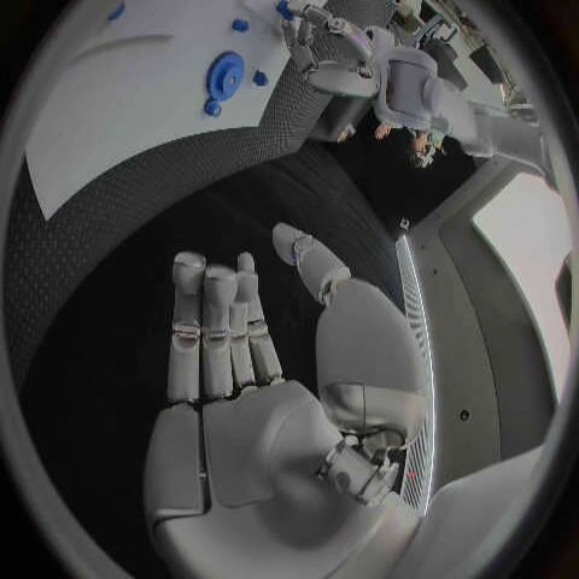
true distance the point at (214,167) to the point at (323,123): 1.37 m.
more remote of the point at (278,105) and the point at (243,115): The point at (278,105).
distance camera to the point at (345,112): 1.03 m.
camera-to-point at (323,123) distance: 1.13 m.
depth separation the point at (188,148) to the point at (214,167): 0.09 m.
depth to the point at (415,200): 2.24 m.
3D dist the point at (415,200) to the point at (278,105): 3.21 m.
